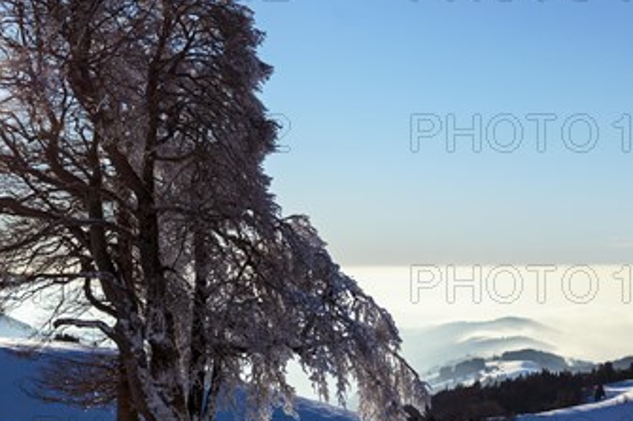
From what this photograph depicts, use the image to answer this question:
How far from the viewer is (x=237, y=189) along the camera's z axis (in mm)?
17068

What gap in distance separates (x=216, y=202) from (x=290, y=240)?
170cm

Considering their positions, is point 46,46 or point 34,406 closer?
point 46,46

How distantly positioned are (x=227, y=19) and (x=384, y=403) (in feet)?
26.8

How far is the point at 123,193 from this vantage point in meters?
17.8

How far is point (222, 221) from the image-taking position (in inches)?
674

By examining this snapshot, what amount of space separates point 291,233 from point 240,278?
138cm

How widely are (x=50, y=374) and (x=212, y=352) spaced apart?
908cm

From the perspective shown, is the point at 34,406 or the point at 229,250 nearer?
the point at 229,250

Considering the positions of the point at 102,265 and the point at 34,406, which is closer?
the point at 102,265

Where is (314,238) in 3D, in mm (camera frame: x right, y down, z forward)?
(-53, 598, 18533)

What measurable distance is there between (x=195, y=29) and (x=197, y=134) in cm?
211

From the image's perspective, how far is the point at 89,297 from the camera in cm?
1731

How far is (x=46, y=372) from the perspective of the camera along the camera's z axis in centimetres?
2365

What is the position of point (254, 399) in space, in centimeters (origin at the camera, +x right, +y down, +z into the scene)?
(-131, 395, 1821)

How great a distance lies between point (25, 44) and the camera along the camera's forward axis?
625 inches

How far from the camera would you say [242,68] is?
1696cm

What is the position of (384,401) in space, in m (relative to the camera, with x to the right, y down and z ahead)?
(1.31, 3.73, 17.35)

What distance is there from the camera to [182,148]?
1761cm

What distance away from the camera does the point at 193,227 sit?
55.6 feet

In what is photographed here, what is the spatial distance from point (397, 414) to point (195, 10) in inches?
353
